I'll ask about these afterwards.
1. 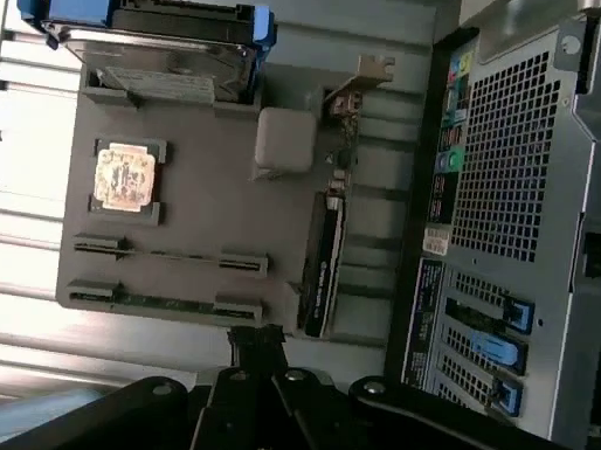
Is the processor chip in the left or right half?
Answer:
Left.
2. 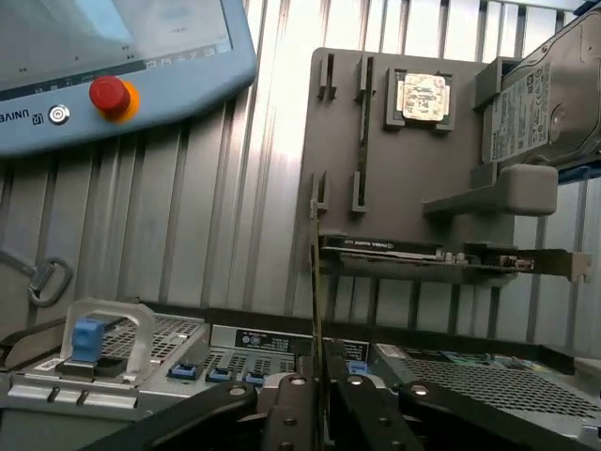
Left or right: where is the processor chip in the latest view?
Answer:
Right.
